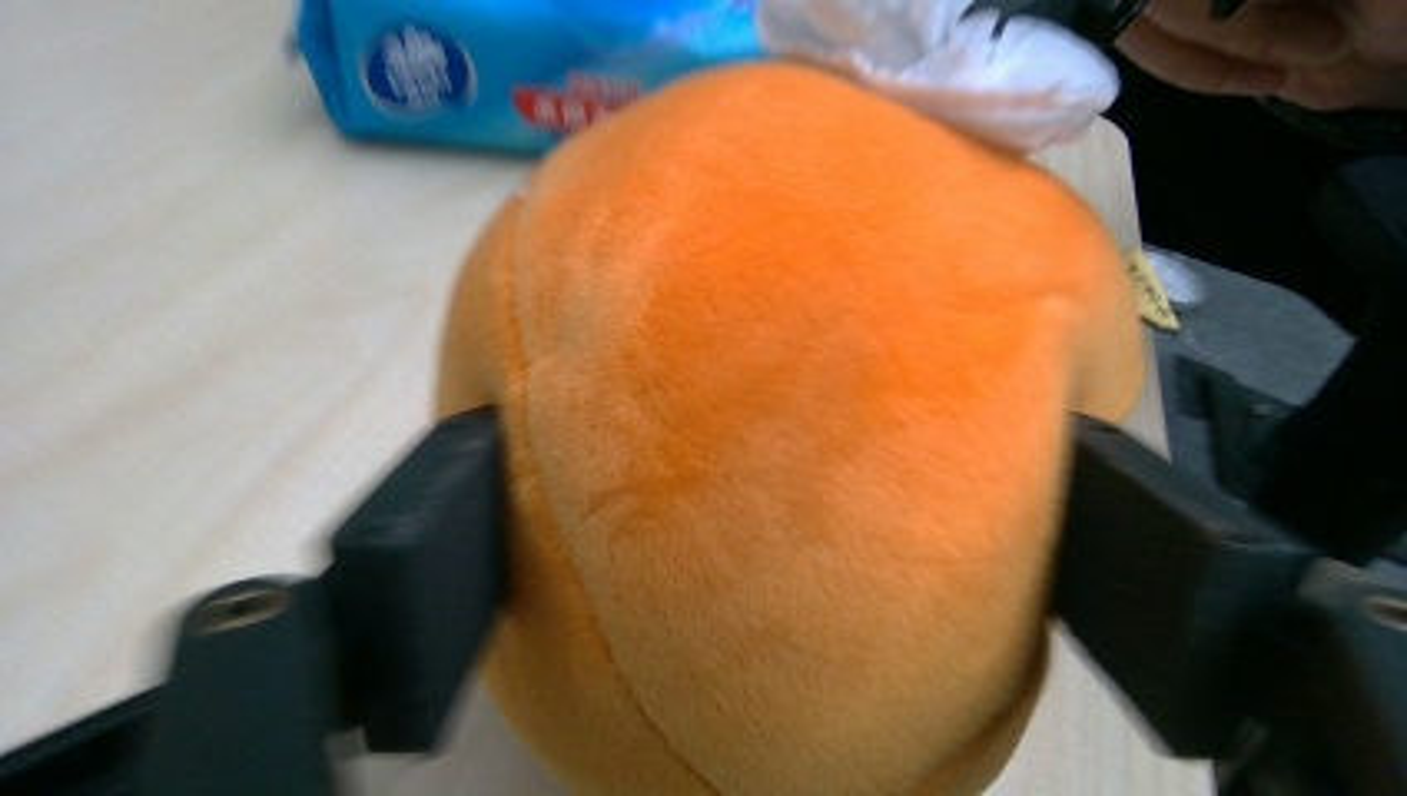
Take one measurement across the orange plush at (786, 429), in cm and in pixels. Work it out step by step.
True size ≈ 6.4 cm
Opposite edges: (506, 429), (1070, 429)
Size in the image = 1070 - 506 = 564 px
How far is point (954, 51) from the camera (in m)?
0.103
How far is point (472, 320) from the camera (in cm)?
8.7
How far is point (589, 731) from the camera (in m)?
0.078
